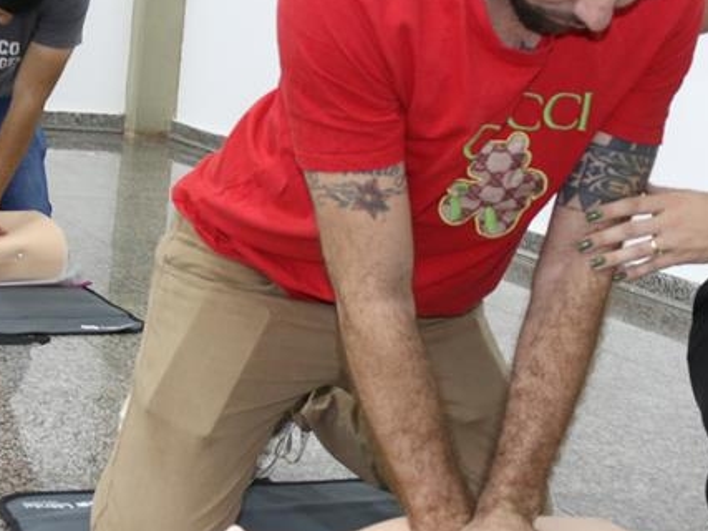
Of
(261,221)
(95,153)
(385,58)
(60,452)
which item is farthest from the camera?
(95,153)

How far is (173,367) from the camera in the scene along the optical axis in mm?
1730

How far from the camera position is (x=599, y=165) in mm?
1576

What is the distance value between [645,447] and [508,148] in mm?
1186

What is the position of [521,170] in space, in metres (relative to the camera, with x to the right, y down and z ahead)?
(0.18, -0.10, 1.55)

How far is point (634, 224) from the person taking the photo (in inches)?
59.7

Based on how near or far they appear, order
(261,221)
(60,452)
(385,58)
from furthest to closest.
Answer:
(60,452), (261,221), (385,58)

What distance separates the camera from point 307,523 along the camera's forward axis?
1978 millimetres

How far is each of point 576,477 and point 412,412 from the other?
1.01 meters

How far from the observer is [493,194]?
1.57 m

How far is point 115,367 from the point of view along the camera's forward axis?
8.85 ft

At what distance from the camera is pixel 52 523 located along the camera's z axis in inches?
75.0

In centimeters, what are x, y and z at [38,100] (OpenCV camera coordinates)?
(-70, -37, 325)

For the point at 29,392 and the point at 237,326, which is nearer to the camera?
the point at 237,326

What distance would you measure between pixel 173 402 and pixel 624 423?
122cm

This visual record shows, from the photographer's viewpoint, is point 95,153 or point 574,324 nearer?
point 574,324

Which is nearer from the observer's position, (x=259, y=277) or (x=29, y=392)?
(x=259, y=277)

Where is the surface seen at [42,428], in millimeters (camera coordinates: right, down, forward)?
(-487, 255, 2305)

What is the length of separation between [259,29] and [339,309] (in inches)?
180

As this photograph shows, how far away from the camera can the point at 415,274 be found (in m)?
1.67

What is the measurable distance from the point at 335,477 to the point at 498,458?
0.77 m

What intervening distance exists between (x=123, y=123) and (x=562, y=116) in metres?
5.55

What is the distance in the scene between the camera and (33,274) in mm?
3242
